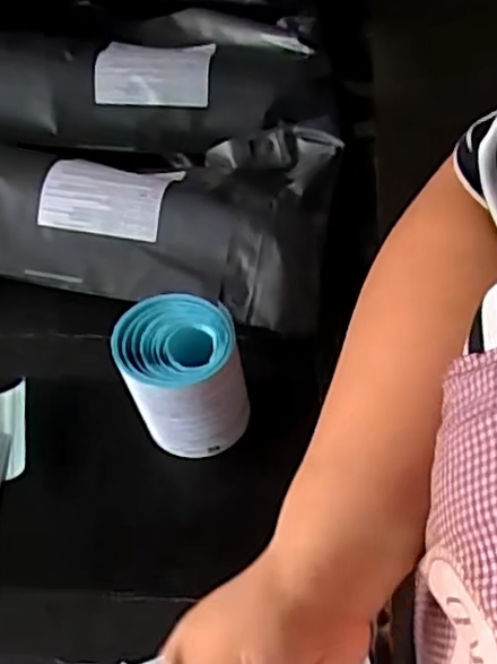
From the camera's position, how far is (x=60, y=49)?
724 millimetres

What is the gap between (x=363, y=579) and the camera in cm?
33.8

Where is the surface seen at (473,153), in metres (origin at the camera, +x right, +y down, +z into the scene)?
(0.108, -0.085, 0.361)

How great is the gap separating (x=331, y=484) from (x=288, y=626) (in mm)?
62

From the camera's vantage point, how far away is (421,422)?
0.340m

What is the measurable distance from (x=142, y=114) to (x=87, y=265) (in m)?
0.171

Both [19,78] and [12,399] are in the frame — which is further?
[19,78]

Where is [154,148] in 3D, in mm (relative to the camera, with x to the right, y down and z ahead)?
(-84, -165, 702)

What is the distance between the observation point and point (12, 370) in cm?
62.0

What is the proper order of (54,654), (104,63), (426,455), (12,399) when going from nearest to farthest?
(426,455)
(54,654)
(12,399)
(104,63)

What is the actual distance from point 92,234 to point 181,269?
8.0cm

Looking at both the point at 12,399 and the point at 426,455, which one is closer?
the point at 426,455

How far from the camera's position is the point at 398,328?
35.8 cm

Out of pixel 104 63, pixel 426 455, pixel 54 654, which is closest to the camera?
pixel 426 455

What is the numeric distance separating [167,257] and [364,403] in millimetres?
313

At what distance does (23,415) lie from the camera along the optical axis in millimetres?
578

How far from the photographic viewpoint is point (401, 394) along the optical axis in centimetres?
33.9

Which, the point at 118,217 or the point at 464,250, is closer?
the point at 464,250

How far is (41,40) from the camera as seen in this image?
72.2cm

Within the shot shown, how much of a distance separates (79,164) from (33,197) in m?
0.047

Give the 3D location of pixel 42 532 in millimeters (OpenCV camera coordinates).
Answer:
(-140, 137, 530)

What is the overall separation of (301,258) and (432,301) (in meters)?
0.249

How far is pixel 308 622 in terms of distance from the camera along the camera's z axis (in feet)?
1.068
